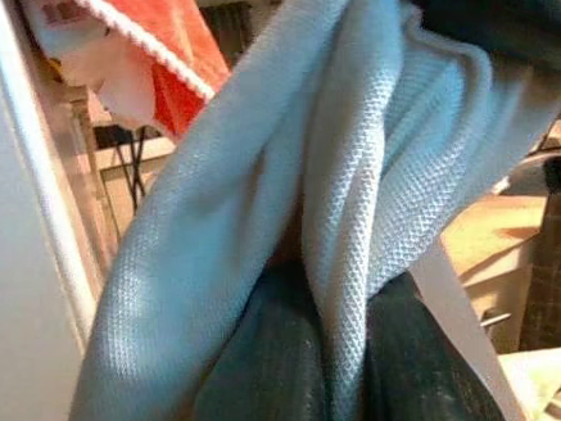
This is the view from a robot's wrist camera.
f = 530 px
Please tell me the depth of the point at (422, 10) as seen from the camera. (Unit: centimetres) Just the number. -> 7.7
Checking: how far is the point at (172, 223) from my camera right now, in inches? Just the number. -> 3.1
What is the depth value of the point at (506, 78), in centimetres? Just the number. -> 8.0
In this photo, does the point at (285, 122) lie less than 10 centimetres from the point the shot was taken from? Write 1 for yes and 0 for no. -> 1
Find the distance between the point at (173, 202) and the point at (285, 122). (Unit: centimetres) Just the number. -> 2.1
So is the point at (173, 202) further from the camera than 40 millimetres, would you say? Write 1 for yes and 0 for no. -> 1
